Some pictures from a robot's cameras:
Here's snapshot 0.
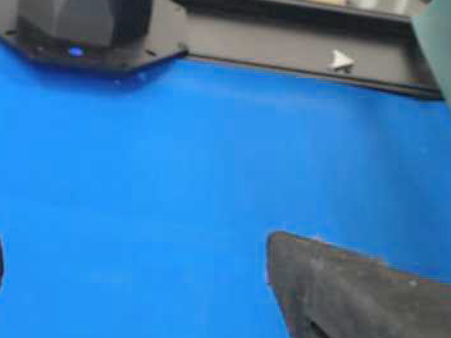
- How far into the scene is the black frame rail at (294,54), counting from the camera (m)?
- Approximately 0.844 m.
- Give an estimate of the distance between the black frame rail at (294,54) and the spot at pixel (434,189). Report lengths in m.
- Approximately 0.215 m.
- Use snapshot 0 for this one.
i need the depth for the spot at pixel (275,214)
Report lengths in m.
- Approximately 0.634 m.
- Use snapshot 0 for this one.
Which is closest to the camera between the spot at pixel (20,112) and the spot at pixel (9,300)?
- The spot at pixel (9,300).
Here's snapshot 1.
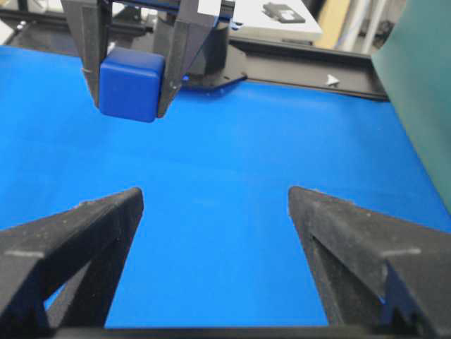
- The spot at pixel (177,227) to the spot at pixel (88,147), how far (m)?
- Approximately 0.171 m.
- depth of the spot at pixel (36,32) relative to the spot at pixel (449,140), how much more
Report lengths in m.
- Approximately 0.169 m.
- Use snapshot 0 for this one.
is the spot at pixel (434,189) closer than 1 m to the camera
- Yes.
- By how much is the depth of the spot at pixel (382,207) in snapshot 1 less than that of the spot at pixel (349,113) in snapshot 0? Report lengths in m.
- 0.180 m.
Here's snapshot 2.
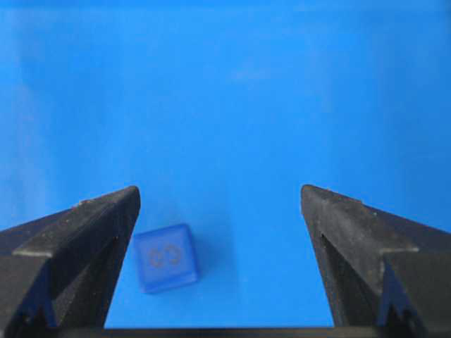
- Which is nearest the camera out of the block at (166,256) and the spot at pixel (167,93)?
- The block at (166,256).
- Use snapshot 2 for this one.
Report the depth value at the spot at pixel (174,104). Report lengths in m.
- Approximately 0.375 m.
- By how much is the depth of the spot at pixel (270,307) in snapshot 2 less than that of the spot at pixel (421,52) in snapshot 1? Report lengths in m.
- 0.414 m.
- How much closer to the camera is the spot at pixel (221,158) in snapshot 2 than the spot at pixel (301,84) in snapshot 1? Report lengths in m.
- 0.416 m.
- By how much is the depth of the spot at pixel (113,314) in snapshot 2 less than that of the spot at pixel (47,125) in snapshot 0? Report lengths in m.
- 0.334 m.
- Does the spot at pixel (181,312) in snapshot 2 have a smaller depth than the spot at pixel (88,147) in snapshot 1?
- Yes.
